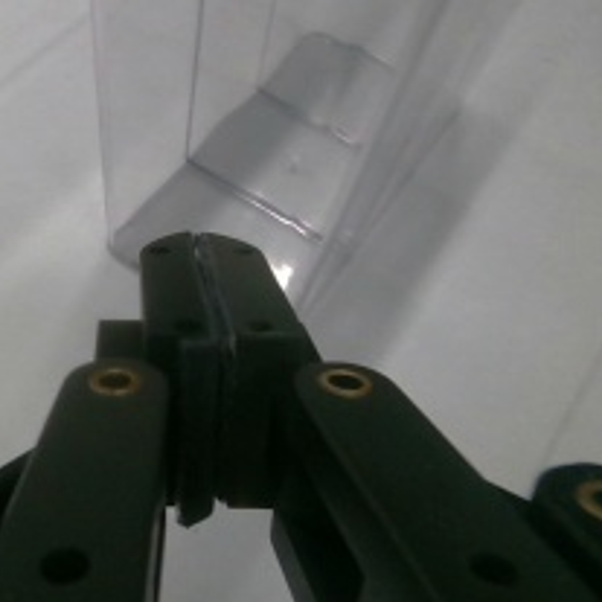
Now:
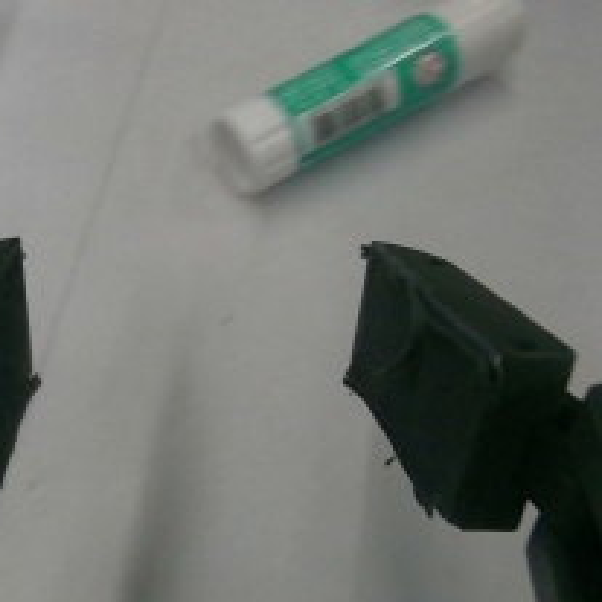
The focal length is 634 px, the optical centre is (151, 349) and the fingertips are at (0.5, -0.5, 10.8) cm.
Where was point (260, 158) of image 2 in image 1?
out of view
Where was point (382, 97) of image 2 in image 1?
out of view
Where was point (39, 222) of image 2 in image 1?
[519, 368]
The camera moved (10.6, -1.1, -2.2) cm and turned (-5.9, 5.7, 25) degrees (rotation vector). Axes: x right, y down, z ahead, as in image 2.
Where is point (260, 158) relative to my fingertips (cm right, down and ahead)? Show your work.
Match in image 1: out of view, so can't triangulate
Depth ~ 17.7 cm
Right of the camera = (x - centre x) * depth / focal length = (260 - 151) * 17.7 / 634 = 3.0 cm
Down from the camera = (y - centre y) * depth / focal length = (158 - 349) * 17.7 / 634 = -5.3 cm
Offset = (right, down, depth) - fingertips = (3.0, -5.3, 17.7) - (0.5, -0.5, 10.8) = (2.5, -4.8, 6.9) cm
Between the fingers? no
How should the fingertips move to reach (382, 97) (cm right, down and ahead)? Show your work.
Match in image 1: out of view, so can't triangulate
Depth ~ 18.0 cm
Right of the camera = (x - centre x) * depth / focal length = (382 - 151) * 18.0 / 634 = 6.6 cm
Down from the camera = (y - centre y) * depth / focal length = (97 - 349) * 18.0 / 634 = -7.2 cm
Offset = (right, down, depth) - fingertips = (6.6, -7.2, 18.0) - (0.5, -0.5, 10.8) = (6.1, -6.7, 7.2) cm
Between the fingers? no
